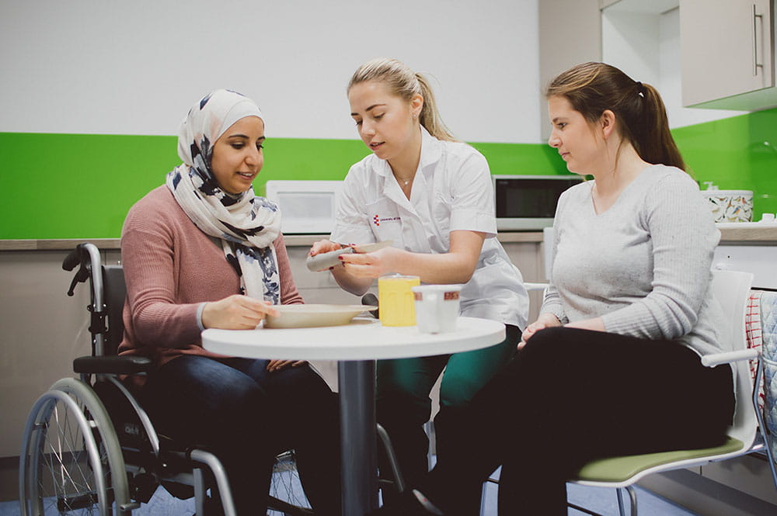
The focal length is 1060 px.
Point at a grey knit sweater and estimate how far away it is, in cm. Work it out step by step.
Position in the image: (639, 260)
Opposite edges: (558, 206), (722, 317)
Span in pixels = √((722 - 558)² + (317 - 206)²) = 198 px
Actual span ≈ 47.9 cm
Depth = focal length · actual span / span in pixels = 1060 · 47.9 / 198 = 256.4 cm
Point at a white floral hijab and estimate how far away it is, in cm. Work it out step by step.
Position in the image: (221, 206)
Opposite edges: (196, 105), (273, 303)
Span in pixels = √((273 - 196)² + (303 - 105)²) = 212 px
Actual span ≈ 56.8 cm
Depth = focal length · actual span / span in pixels = 1060 · 56.8 / 212 = 284.0 cm
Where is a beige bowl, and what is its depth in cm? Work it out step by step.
Position in the image: (314, 315)
Opposite edges: (264, 320), (376, 309)
Span in pixels = √((376 - 264)² + (320 - 309)²) = 113 px
Actual span ≈ 26.2 cm
Depth = focal length · actual span / span in pixels = 1060 · 26.2 / 113 = 245.8 cm
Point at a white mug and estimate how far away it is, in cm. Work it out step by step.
Position in the image: (437, 307)
Opposite edges: (432, 332), (440, 285)
Span in pixels = √((440 - 432)² + (332 - 285)²) = 48 px
Actual span ≈ 10.4 cm
Depth = focal length · actual span / span in pixels = 1060 · 10.4 / 48 = 229.7 cm
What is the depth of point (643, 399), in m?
2.363
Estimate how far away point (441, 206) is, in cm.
304.1
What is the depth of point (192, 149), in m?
2.847
